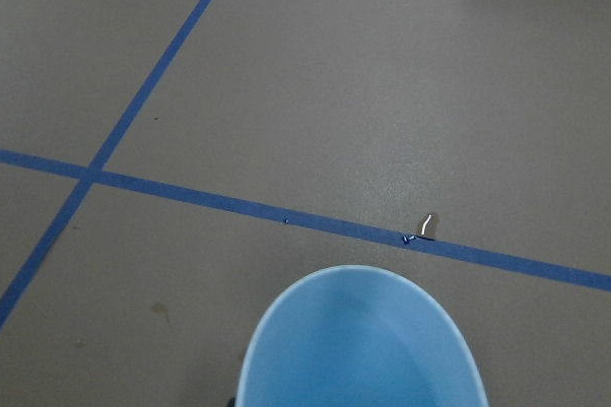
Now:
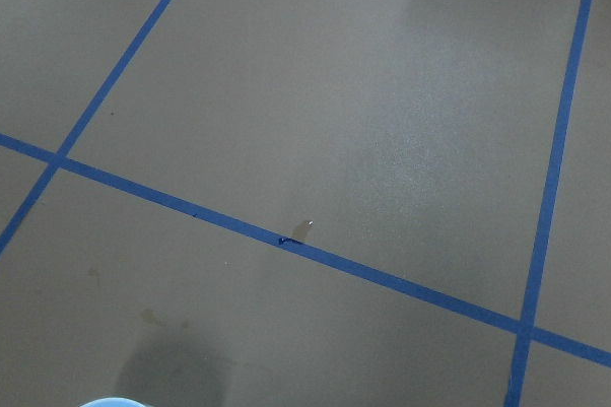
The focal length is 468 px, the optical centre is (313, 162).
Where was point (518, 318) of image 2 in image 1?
out of view
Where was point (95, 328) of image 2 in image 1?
[172, 385]
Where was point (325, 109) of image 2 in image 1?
[412, 94]
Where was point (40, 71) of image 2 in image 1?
[58, 82]
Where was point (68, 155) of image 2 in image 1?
[104, 169]
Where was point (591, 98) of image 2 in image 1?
out of view
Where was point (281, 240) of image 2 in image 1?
[404, 238]
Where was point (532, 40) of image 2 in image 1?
[605, 18]
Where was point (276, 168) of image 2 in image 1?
[374, 159]
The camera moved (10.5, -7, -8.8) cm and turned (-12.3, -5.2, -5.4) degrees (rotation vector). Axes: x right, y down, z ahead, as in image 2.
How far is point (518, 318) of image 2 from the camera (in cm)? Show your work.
Same point in image 1: out of view, so can't triangulate
Depth ≈ 34.4 cm
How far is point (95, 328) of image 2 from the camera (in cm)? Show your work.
Same point in image 1: (172, 385)
Lens distortion: small
Corrected for the turn = (172, 385) rotated by (12.3, 5.2, 5.4) degrees = (211, 257)
Shift in x = 211 − 95 = 116 px
Pixels from centre = 211 − 313 = -102 px
Depth = (focal length × move right − pixels from centre × move ahead) / shift = (468 × 10.5 − (-102) × (-8.8)) / 116 = (4914 − 897.6) / 116 = 4016.4 / 116 = 34.6 cm
